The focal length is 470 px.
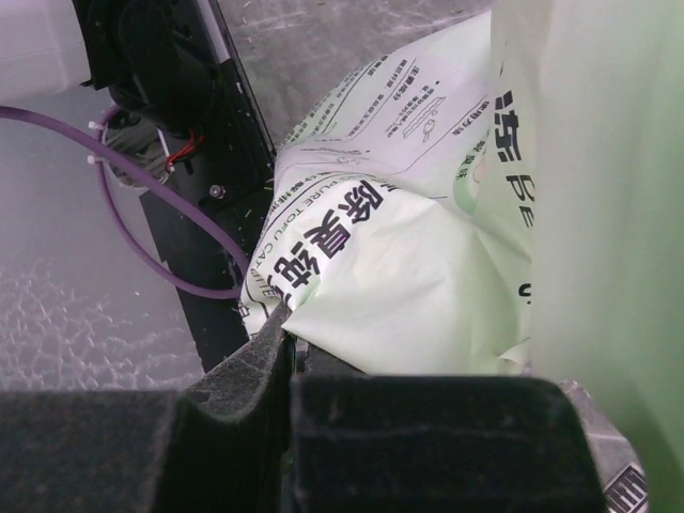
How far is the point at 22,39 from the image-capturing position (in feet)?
0.73

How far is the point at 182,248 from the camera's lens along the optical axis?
15.10 inches

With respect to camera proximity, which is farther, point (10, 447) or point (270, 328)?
point (270, 328)

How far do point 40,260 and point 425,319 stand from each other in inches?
17.68

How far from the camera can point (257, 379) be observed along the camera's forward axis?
0.08 meters

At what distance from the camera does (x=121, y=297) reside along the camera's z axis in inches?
15.86

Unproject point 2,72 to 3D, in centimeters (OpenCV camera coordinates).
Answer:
(-17.1, -9.3, 22.2)

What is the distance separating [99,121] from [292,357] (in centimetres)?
40.9

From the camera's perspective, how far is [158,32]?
279 millimetres

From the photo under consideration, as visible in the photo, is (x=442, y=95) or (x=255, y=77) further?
(x=255, y=77)

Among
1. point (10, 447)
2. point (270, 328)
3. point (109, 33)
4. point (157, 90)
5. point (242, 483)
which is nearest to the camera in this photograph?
point (10, 447)

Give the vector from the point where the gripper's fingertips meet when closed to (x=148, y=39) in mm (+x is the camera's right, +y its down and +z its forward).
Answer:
(-105, -150, 124)

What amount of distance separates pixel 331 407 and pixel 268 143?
0.35 metres

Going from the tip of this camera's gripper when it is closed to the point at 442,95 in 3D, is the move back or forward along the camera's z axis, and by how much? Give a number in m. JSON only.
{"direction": "forward", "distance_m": 0.051}

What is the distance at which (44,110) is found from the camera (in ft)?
1.47

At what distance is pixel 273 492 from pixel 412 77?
0.19 m

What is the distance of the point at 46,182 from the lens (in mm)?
441

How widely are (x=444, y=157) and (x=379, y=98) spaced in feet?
0.20

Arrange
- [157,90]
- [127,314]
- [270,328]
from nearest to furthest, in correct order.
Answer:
[270,328] → [157,90] → [127,314]

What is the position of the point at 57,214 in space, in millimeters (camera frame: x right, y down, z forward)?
(-276, -41, 434)

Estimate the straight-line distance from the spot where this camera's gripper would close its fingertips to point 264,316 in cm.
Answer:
1.5

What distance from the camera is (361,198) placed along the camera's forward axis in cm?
13.2

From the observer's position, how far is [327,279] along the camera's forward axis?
0.417 ft

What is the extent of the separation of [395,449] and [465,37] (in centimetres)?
21.3

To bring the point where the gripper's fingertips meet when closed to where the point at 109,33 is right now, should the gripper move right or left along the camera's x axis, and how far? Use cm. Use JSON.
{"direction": "left", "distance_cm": 12.0}

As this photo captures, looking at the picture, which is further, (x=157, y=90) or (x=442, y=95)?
(x=157, y=90)

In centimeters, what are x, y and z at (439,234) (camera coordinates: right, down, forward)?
(2.6, -0.6, 12.7)
